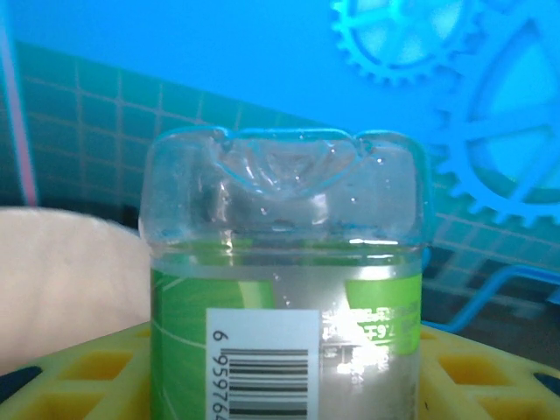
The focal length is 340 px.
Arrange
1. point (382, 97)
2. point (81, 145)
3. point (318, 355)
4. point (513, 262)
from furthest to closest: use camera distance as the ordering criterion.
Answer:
1. point (513, 262)
2. point (81, 145)
3. point (382, 97)
4. point (318, 355)

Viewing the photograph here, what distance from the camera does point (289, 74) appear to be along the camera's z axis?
1.012 ft

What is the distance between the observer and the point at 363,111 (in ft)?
1.071

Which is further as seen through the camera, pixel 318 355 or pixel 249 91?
pixel 249 91

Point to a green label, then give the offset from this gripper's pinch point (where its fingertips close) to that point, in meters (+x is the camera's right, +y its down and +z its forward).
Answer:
(188, 297), offset (-0.016, -0.020, -0.038)

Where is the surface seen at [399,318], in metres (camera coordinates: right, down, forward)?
(0.021, 0.019, 0.061)

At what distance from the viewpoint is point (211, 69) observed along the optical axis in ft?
1.003

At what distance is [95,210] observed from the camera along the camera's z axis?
15.49 inches

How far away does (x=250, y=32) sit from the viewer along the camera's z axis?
0.948ft

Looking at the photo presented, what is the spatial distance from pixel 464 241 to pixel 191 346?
1.419 ft

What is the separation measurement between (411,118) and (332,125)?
0.077 metres

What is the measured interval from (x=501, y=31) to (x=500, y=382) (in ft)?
1.071

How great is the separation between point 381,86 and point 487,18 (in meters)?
0.098

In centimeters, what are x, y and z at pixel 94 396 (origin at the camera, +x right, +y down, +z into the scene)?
(-3.1, 3.1, 5.6)

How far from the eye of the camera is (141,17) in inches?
11.11

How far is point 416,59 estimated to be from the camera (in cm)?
30.0

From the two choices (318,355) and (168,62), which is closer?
(318,355)

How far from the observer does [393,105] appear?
0.323 meters
